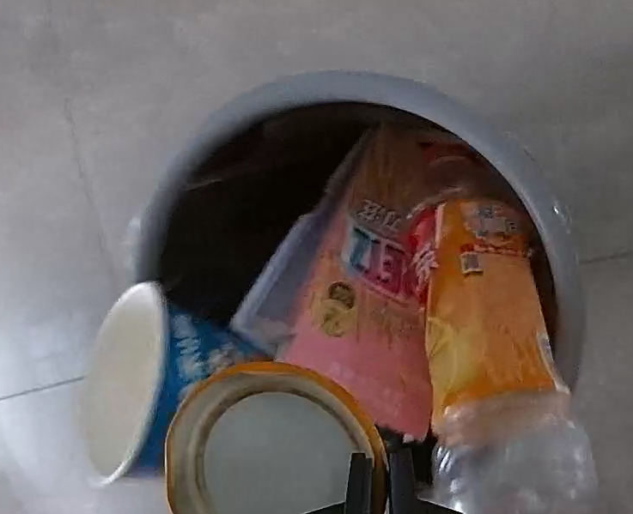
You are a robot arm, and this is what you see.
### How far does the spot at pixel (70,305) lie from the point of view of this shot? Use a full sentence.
The range from the camera to the spot at pixel (70,305) is 64.4 centimeters.

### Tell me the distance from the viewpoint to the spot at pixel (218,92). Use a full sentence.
In camera coordinates, the spot at pixel (218,92) has a depth of 51.5 centimeters.

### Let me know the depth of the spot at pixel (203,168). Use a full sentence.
The photo places the spot at pixel (203,168) at a depth of 25.9 centimeters.

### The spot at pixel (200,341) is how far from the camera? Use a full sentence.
Measured from the camera, the spot at pixel (200,341) is 21.5 centimeters away.

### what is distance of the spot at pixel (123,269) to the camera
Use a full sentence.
Measured from the camera, the spot at pixel (123,269) is 59.9 centimeters away.

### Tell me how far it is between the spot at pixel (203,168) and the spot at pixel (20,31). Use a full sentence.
From the spot at pixel (203,168) to the spot at pixel (20,31) it is 56.2 centimeters.

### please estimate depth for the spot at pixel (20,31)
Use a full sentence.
Along the camera's viewing axis, the spot at pixel (20,31) is 59.7 centimeters out.

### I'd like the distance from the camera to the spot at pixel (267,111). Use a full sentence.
Looking through the camera, the spot at pixel (267,111) is about 24.2 centimeters away.

